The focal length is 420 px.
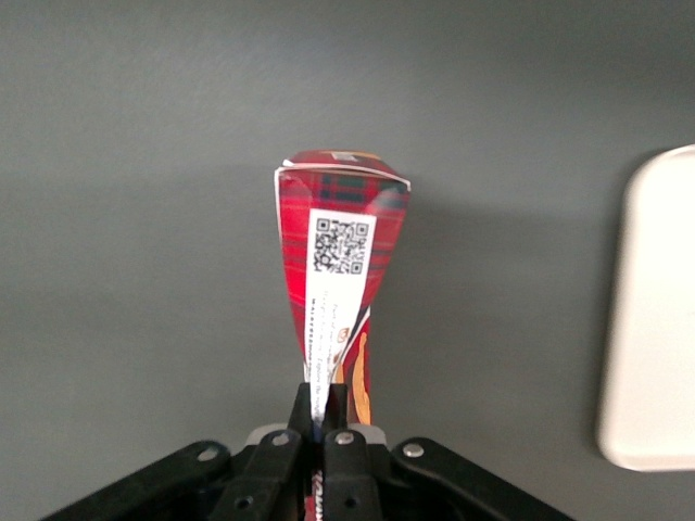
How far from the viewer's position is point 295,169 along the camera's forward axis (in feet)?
0.41

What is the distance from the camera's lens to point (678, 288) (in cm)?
30.7

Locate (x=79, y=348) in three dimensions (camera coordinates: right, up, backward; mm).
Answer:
(-213, -65, -330)

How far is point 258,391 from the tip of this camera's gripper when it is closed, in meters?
0.19

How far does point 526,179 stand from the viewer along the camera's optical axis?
0.29 meters

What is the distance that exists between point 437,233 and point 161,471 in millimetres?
241

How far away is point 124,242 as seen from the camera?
0.31 m

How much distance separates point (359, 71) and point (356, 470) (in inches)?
9.86

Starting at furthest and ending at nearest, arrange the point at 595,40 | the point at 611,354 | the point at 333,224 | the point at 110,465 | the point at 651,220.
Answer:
the point at 110,465 > the point at 611,354 > the point at 651,220 > the point at 595,40 > the point at 333,224

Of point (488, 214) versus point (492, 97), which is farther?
point (488, 214)

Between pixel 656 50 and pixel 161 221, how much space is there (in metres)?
0.35

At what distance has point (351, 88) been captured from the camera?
0.28m

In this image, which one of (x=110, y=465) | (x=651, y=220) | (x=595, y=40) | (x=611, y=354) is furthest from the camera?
(x=110, y=465)

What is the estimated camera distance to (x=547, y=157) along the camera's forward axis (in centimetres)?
29.0

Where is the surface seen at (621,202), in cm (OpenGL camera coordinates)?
(19.3, 4.5, -29.8)

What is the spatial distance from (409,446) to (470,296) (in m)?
0.22

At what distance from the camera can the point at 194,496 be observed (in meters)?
0.10

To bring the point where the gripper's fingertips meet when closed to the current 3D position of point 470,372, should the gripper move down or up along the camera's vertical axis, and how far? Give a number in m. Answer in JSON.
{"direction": "down", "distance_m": 0.032}

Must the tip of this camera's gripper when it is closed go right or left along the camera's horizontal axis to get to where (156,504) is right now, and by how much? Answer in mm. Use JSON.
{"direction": "left", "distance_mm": 30}

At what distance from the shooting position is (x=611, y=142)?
0.941 feet

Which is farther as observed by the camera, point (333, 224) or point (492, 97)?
point (492, 97)

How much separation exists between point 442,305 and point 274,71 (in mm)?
203

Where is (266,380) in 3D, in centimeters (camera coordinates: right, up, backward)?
(-6.7, -9.1, -33.7)

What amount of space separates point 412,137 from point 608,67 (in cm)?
13.5

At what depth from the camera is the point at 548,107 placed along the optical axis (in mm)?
281

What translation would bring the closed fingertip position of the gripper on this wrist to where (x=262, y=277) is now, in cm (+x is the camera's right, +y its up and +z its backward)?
(-5.3, 4.4, -15.0)

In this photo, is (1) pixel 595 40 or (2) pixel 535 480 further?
(2) pixel 535 480
